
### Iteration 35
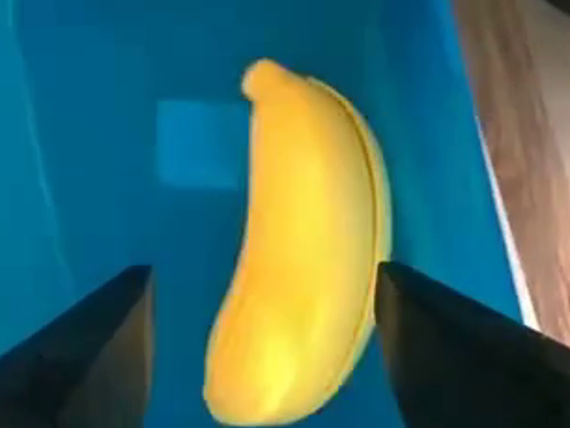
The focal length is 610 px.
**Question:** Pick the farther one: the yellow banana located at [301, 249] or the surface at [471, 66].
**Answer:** surface at [471, 66]

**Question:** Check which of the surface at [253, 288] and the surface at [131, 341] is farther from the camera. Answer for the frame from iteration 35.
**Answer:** surface at [253, 288]


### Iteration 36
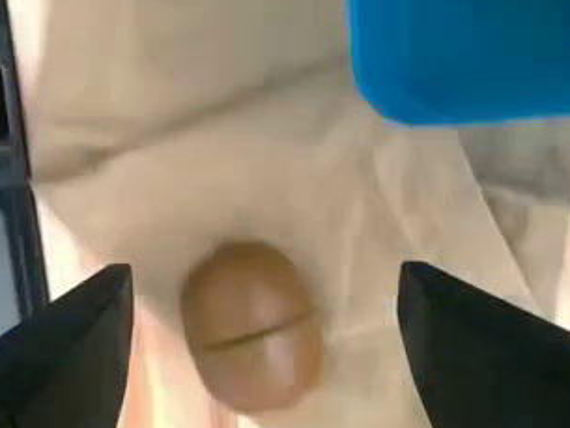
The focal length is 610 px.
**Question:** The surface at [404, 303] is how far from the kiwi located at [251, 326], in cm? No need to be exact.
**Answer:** 12

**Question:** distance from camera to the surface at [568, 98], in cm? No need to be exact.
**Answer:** 21

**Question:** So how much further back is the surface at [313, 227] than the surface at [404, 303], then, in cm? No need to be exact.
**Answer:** 14


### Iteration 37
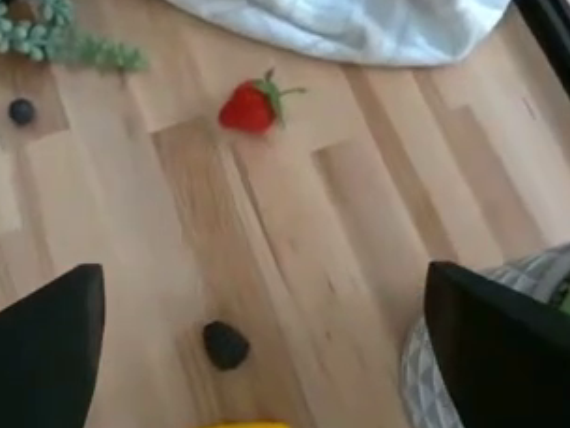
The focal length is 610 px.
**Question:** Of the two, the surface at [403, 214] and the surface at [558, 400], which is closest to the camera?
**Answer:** surface at [558, 400]

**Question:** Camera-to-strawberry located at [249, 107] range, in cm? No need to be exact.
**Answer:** 36


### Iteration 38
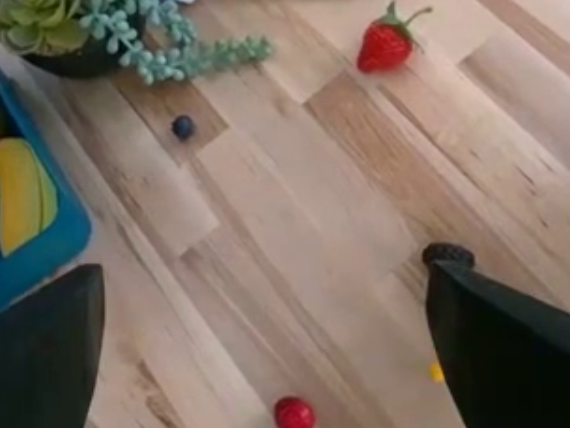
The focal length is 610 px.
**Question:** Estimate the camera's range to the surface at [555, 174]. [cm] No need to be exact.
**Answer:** 37

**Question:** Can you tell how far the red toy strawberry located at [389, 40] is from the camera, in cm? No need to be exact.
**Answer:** 38

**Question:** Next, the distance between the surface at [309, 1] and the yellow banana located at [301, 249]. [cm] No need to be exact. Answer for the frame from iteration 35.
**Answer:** 7

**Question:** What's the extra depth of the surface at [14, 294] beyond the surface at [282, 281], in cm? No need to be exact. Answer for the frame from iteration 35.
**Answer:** 2


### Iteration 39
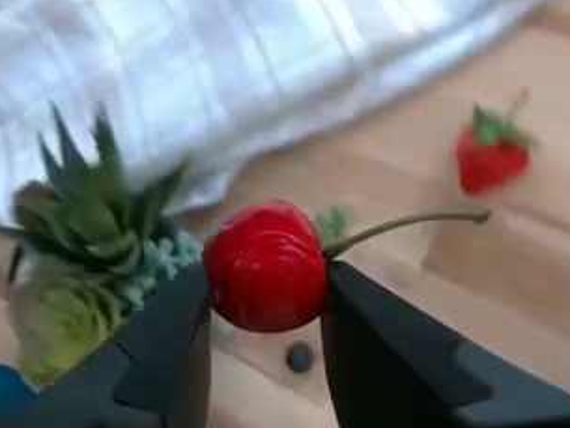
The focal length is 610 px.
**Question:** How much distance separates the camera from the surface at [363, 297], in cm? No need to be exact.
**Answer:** 9

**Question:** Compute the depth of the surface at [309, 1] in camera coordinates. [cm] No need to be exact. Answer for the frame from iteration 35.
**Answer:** 17

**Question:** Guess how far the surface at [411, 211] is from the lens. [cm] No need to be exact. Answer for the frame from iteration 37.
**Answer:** 39


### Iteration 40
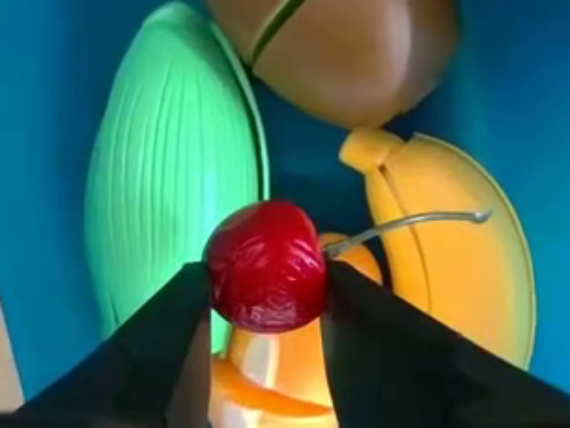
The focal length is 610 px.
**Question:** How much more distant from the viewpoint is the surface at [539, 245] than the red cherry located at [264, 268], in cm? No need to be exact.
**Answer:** 5

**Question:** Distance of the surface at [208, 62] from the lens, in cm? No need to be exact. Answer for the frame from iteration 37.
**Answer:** 39

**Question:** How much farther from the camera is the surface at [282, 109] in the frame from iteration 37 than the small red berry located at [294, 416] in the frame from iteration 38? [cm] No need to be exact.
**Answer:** 5

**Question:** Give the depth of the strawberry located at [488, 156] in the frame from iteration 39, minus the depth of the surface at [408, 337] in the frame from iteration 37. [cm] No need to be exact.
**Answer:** -7

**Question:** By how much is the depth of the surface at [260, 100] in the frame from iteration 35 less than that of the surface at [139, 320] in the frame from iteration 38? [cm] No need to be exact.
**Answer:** 22

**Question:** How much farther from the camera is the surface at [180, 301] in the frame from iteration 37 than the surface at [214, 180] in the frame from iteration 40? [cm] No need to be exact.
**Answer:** 20

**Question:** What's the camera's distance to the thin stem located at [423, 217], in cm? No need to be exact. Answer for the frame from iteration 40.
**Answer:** 15

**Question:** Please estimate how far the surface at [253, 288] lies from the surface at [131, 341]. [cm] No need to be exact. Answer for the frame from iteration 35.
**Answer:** 6

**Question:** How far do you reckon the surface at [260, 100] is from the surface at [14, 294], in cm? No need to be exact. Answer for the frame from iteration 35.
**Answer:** 9

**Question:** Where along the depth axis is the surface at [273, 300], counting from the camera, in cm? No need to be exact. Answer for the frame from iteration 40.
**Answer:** 10

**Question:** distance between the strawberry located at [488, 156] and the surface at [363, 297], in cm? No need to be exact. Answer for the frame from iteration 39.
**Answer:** 22

